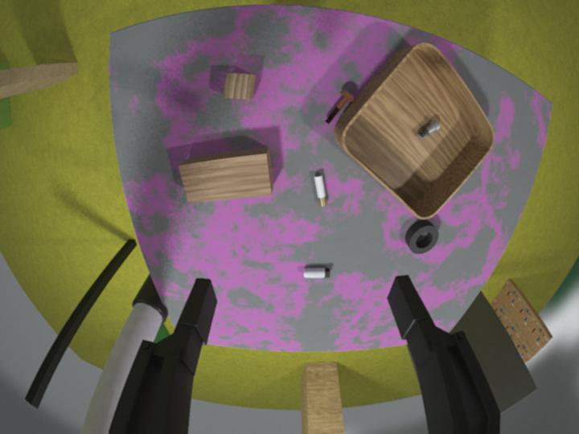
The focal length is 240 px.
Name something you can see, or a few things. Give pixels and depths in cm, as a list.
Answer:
- block (227, 175): 27.1 cm
- battery (320, 190): 30.6 cm
- bolt (340, 104): 24.9 cm
- tray (405, 117): 26.1 cm
- plug (317, 272): 37.5 cm

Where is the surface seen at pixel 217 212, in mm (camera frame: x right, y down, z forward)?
(-105, -6, 336)

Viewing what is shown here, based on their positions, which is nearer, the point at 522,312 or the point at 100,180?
the point at 100,180

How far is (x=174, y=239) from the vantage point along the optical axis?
1.184ft

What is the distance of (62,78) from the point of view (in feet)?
2.411

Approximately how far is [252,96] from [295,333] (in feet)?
1.555

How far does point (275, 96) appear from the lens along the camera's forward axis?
0.843ft

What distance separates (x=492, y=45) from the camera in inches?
28.23

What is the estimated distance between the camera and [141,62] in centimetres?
22.3

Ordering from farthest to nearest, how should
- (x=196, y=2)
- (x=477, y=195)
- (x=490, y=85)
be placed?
(x=196, y=2), (x=477, y=195), (x=490, y=85)

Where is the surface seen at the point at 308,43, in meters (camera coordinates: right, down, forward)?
(0.022, -0.202, 0.223)

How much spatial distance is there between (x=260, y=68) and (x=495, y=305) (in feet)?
9.560

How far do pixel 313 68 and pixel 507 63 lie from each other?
1542mm

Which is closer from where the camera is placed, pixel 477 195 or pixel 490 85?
pixel 490 85

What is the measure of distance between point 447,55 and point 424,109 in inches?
3.60

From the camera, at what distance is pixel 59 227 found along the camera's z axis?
133.8 cm

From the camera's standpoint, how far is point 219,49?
22.5 centimetres

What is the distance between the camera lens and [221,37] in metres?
0.217
